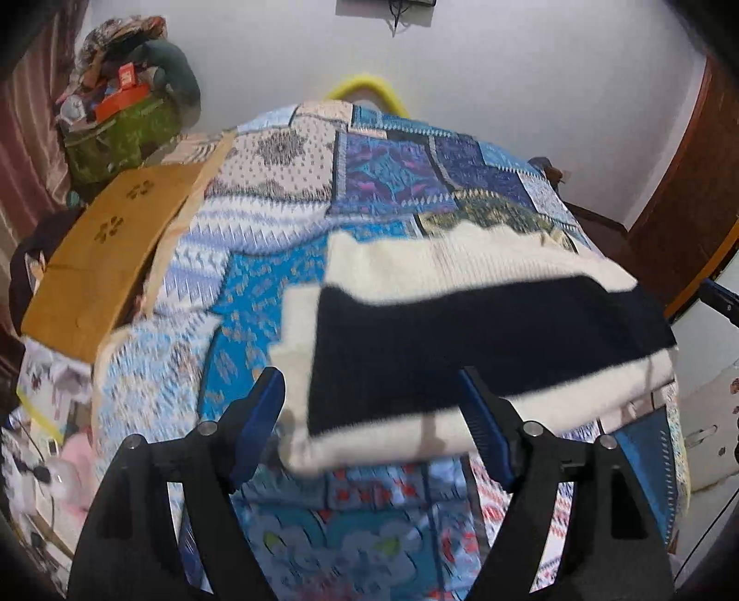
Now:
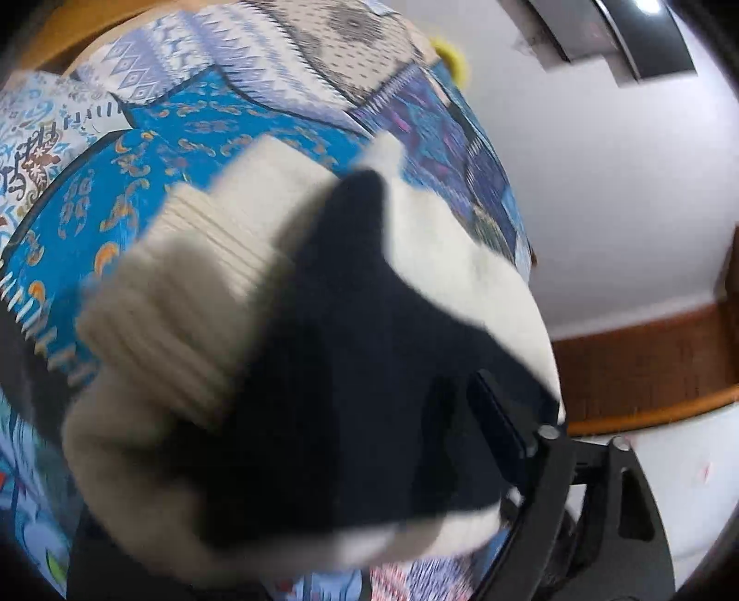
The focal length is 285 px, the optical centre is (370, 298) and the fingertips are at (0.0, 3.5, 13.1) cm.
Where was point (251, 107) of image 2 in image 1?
[273, 260]
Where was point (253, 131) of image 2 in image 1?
[286, 273]
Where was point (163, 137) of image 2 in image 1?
[243, 311]
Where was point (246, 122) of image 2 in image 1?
[278, 271]
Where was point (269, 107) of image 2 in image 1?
[282, 251]
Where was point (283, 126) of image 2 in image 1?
[300, 257]
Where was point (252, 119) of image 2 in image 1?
[279, 266]
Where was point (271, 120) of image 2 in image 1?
[290, 259]
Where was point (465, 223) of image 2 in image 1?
[451, 214]
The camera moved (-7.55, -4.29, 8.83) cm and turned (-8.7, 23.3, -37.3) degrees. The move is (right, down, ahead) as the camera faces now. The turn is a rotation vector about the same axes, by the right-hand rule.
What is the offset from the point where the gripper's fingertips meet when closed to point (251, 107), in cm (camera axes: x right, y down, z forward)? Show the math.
Same point in image 1: (273, 260)
Lens distortion: too large to triangulate
Depth: about 19.5 cm
Right of the camera: about -10.6 cm
Down from the camera: about -17.1 cm
Offset = (right, down, depth) - fingertips = (-10.6, -17.1, 19.5) - (0.0, 3.5, 13.1) = (-10.6, -20.6, 6.4) cm
If I closed now, would that point be between the fingertips? no
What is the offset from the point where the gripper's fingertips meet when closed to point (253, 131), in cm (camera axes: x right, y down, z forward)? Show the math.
Same point in image 1: (286, 273)
Lens distortion: too large to triangulate
Depth: about 18.1 cm
Right of the camera: about -9.1 cm
Down from the camera: about -13.0 cm
Offset = (right, down, depth) - fingertips = (-9.1, -13.0, 18.1) - (0.0, 3.5, 13.1) = (-9.1, -16.5, 5.0) cm
If I closed now, would that point be between the fingertips? no
